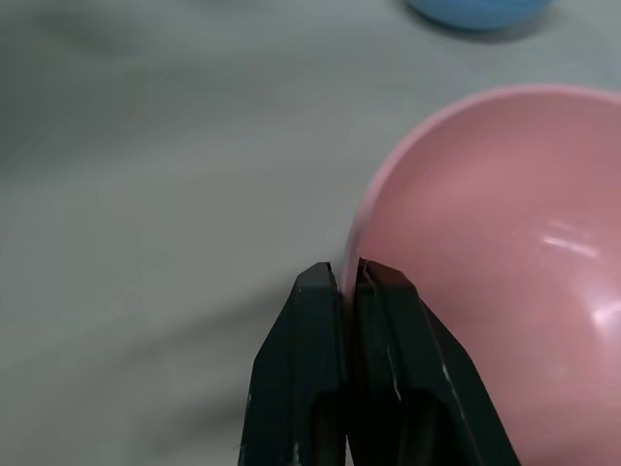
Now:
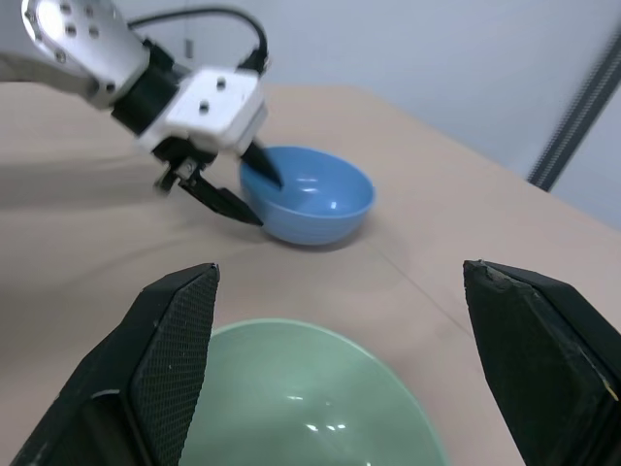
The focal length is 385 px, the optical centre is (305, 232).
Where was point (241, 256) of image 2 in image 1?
[383, 55]
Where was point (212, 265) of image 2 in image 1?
on the gripper
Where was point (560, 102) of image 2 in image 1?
out of view
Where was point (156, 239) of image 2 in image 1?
[275, 29]
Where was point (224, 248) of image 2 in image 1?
[361, 43]
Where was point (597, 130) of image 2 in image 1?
out of view
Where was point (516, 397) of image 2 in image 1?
on the gripper
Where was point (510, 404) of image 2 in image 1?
on the gripper
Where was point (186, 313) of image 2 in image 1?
on the gripper
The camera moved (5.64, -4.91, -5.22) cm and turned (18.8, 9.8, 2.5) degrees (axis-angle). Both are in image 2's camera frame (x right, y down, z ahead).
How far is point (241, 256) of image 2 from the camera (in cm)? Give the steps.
Match in image 1: (383, 55)
Lens distortion: small
Corrected for the turn = (383, 55) rotated by (-18.8, -9.8, -2.5) degrees = (307, 193)
Parallax in x = 307 − 241 = 66 px
Pixels from centre = 307 − 305 = 2 px
Depth = (focal length × move right − pixels from centre × move ahead) / parallax = (385 × 5.64 − 2 × (-5.22)) / 66 = (2171.4 − (-10.44)) / 66 = 2181.84 / 66 = 33.1 cm
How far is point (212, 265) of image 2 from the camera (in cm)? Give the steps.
Match in image 1: it moves with the camera, so can't triangulate
Depth ≈ 9.7 cm
